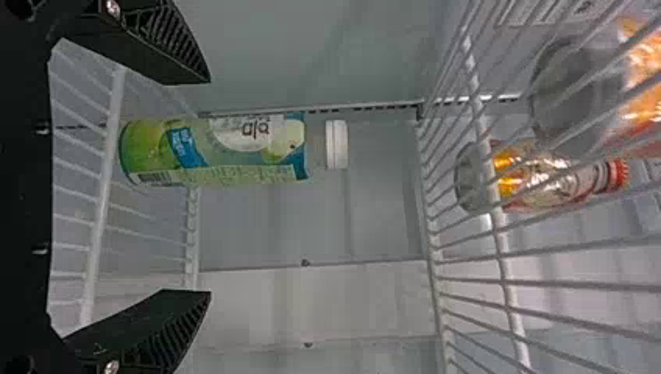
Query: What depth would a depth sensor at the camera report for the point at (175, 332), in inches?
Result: Approx. 5.9 in
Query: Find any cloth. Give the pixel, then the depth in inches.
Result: Not in this picture
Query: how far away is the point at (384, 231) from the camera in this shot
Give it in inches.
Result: Approx. 16.8 in
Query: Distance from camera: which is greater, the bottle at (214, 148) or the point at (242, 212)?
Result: The point at (242, 212)
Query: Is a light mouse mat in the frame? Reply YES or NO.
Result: NO
